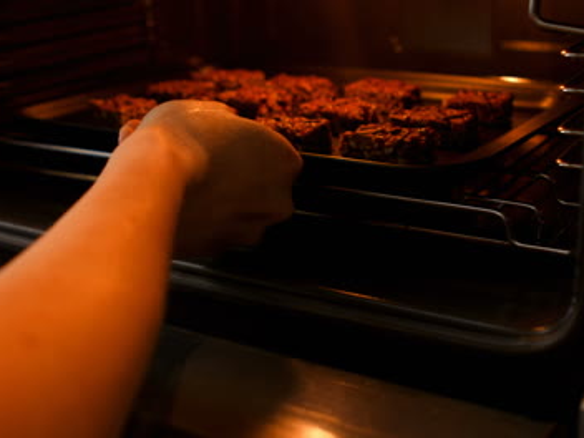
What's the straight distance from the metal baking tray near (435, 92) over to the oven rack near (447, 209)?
33.3 cm.
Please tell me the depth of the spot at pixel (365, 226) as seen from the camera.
85.9 cm.
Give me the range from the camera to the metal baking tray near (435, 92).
114.3 cm.
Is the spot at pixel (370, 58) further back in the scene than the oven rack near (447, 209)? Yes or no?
Yes.
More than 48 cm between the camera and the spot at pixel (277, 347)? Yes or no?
Yes.
